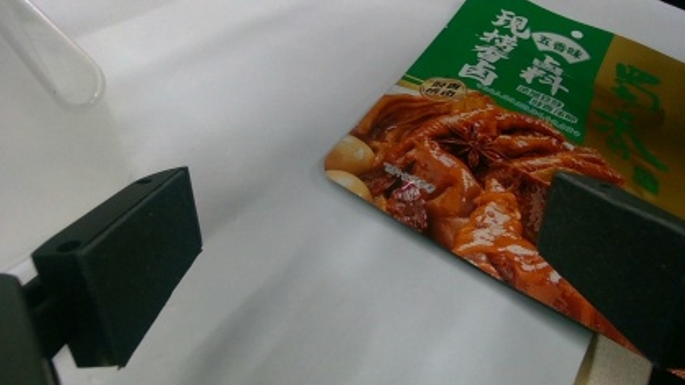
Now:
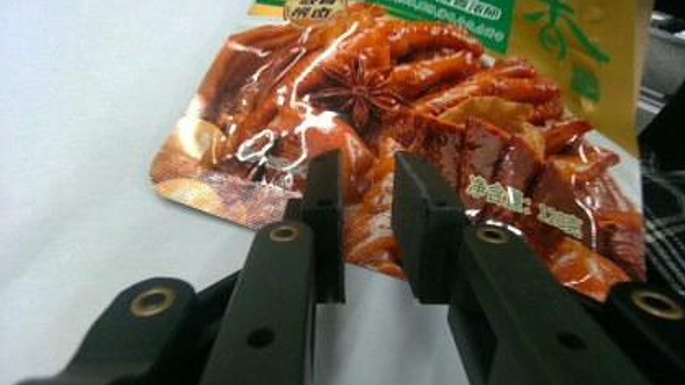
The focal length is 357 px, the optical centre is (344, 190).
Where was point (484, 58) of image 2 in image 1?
[565, 144]
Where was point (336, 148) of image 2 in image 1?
[454, 177]
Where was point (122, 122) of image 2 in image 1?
[303, 131]
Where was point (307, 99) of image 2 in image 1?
[436, 142]
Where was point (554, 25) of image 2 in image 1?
[619, 136]
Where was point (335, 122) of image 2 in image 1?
[454, 160]
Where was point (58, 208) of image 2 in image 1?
[259, 173]
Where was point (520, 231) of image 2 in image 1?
hidden
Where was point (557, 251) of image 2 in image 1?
hidden
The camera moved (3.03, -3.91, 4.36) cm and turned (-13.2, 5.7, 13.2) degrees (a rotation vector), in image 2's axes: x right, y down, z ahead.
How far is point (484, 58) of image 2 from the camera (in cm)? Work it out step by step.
In image 1: (565, 144)
Lens distortion: small
Without the rotation = (565, 144) rotated by (13.2, -5.7, -13.2) degrees = (507, 14)
Disparity in y = 14 - 58 = -44 px
Pixels from centre = 14 - 190 = -176 px
Depth = (focal length * move down - pixels from centre * move ahead) / disparity = (357 * (-3.91) - (-176) * 4.36) / (-44) = (-1395.87 - (-767.36)) / (-44) = -628.51 / (-44) = 14.3 cm
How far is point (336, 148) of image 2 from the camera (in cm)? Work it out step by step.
In image 1: (454, 177)
Lens distortion: small
Without the rotation = (454, 177) rotated by (13.2, -5.7, -13.2) degrees = (405, 73)
Disparity in y = 73 - 148 = -75 px
Pixels from centre = 73 - 190 = -117 px
Depth = (focal length * move down - pixels from centre * move ahead) / disparity = (357 * (-3.91) - (-117) * 4.36) / (-75) = (-1395.87 - (-510.12)) / (-75) = -885.75 / (-75) = 11.8 cm
